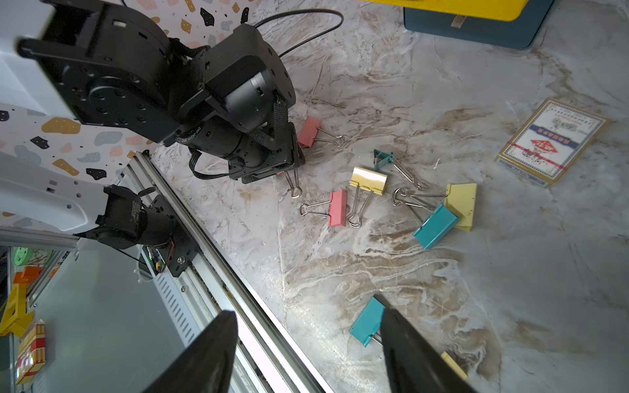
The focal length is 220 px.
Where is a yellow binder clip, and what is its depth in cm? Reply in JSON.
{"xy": [370, 180], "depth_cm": 32.2}
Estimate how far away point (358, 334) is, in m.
0.269
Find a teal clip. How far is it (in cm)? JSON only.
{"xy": [365, 328], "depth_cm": 26.8}
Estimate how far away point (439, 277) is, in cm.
26.7
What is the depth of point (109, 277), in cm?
51.1
